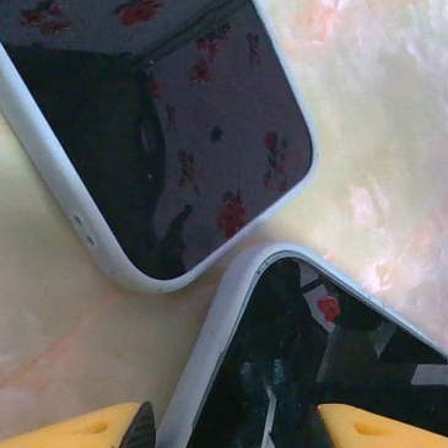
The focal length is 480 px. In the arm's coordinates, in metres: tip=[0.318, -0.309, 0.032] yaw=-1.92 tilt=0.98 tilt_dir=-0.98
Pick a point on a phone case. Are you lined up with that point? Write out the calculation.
Phone case: pixel (204, 371)
Spot straight below the gripper: (216, 395)
Error right in the image ~ -0.003 m
Error up in the image ~ 0.004 m
Image right, in the arm's axes = (cos(yaw), sin(yaw)) = (cos(-1.92), sin(-1.92)) = (-0.342, -0.940)
Image up, in the arm's axes = (-sin(yaw), cos(yaw)) = (0.940, -0.342)
Move = error right * image right + error up * image up = -0.003 * (-0.342, -0.940) + 0.004 * (0.940, -0.342) = (0.005, 0.001) m
Target = tip + move = (0.318, -0.309) + (0.005, 0.001) = (0.323, -0.308) m
Distance to move = sqrt(0.005**2 + 0.001**2) = 0.005 m
Lined up (within 0.02 m)? 0.005 < 0.02, so yes
